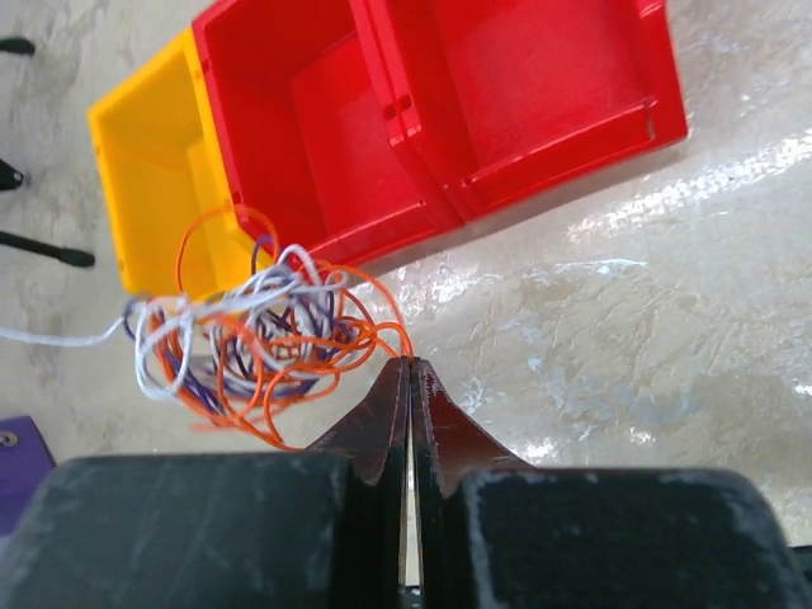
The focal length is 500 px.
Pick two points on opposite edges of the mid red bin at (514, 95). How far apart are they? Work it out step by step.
True span ~ 13.3 cm
Edge pixels: (384, 114), (674, 61)
Span in pixels = sqrt((674 - 384)**2 + (114 - 61)**2) = 295 px
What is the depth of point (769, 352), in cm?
24.6
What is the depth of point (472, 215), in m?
0.280
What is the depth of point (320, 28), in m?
0.335
